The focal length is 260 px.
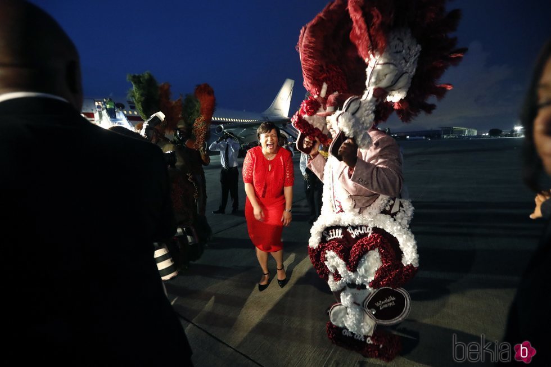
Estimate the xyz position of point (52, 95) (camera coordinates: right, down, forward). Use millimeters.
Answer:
(-585, -231, 674)

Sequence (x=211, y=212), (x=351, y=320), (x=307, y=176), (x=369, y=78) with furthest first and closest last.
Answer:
(x=211, y=212), (x=307, y=176), (x=351, y=320), (x=369, y=78)

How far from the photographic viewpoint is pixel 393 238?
1.61m

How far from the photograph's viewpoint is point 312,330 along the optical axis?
202 centimetres

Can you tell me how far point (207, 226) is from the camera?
3.71 meters

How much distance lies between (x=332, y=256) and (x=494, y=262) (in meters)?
2.51

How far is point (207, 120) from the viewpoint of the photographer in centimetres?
404

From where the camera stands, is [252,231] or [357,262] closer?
[357,262]

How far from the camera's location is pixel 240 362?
178cm

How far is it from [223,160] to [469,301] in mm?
4474

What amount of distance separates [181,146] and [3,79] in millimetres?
2776

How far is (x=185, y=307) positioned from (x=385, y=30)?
2628 mm

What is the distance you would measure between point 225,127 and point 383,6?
15.8m

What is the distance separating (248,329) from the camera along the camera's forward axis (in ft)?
6.81

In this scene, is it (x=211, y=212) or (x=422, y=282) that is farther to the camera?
(x=211, y=212)

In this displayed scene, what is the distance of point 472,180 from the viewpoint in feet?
24.7

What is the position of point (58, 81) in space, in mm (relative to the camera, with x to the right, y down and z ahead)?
(-587, -275, 695)

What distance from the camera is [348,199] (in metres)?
1.61

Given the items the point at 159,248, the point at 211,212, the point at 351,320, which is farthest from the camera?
the point at 211,212

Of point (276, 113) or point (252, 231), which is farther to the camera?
point (276, 113)

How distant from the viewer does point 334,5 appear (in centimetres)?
146

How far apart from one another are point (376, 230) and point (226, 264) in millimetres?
2105

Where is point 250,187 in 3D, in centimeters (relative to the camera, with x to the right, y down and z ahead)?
(-25, 4, 255)
